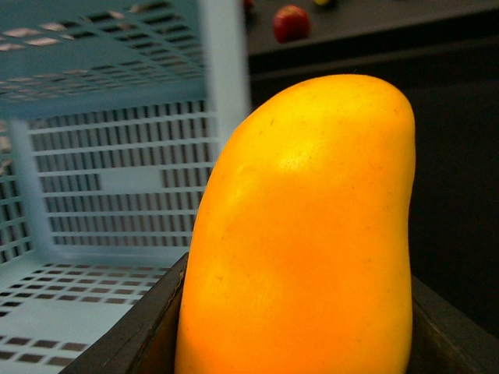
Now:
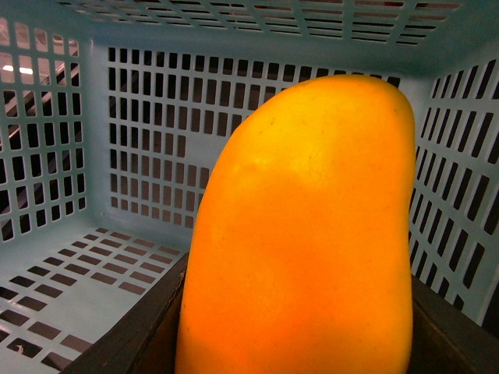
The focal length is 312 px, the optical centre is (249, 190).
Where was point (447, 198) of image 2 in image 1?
hidden
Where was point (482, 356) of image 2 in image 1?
on the gripper
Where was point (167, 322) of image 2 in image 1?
on the gripper
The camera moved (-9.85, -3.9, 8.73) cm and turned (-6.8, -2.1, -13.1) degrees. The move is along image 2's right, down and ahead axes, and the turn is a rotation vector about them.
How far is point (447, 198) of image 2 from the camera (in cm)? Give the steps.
Same point in image 1: hidden, so can't triangulate
Depth ≈ 18.3 cm
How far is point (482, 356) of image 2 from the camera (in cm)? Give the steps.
Same point in image 1: it moves with the camera, so can't triangulate
Depth ≈ 6.0 cm
